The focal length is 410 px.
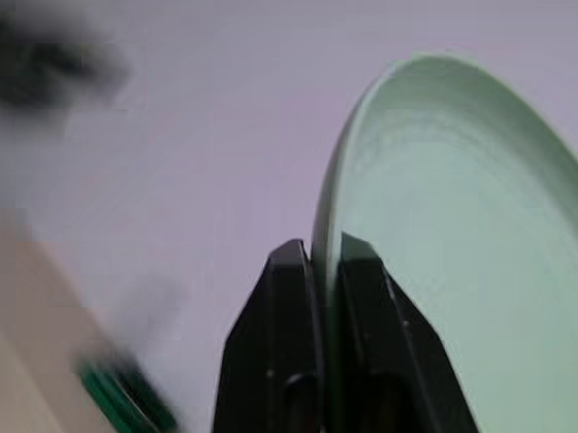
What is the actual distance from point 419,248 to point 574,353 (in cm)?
9.8

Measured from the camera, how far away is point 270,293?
2.78 inches

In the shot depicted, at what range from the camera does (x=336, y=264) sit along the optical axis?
0.08m

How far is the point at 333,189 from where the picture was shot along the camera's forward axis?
0.09m

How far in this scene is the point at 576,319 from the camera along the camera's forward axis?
186mm

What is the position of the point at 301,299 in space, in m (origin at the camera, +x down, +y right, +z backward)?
(0.014, 0.002, -0.069)

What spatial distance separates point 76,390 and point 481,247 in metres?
0.51

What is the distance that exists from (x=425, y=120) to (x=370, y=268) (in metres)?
0.10

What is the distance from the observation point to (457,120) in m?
0.16

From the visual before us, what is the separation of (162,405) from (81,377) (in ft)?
0.38

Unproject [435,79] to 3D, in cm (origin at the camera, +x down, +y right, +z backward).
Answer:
(-4.9, 5.2, -14.8)

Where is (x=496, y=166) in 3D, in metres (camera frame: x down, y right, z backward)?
(-0.022, 0.090, -0.179)

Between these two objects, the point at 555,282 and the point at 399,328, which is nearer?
the point at 399,328

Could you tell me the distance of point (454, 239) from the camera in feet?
0.52

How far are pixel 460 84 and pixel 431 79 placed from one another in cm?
1.9

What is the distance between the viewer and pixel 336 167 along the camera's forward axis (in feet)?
0.29

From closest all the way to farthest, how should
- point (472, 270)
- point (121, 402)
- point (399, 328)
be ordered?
1. point (399, 328)
2. point (472, 270)
3. point (121, 402)

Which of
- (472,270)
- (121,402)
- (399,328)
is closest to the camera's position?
(399,328)

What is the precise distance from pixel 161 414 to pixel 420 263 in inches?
20.28

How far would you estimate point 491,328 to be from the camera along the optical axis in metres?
0.16

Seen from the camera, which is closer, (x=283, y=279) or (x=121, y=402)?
(x=283, y=279)

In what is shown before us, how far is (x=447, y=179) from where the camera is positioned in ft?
0.53

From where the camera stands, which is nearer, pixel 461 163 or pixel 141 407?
pixel 461 163
